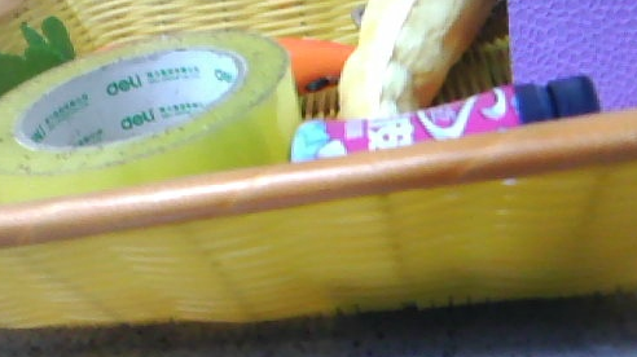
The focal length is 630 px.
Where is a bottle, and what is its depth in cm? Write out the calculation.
Position in the image: (508, 106)
Edges: (291, 146), (595, 91)
Size in the image = sqrt((595 - 291)^2 + (146 - 91)^2) = 309 px
Physical size: about 7.9 cm
Depth = focal length * physical size / size in the image = 630 * 7.9 / 309 = 16.1 cm
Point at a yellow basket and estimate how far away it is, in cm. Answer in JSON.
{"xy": [611, 201], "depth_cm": 12.7}
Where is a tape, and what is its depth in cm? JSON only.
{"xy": [157, 109], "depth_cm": 26.5}
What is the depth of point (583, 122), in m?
0.112
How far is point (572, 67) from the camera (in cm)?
23.5
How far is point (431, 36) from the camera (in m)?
0.245
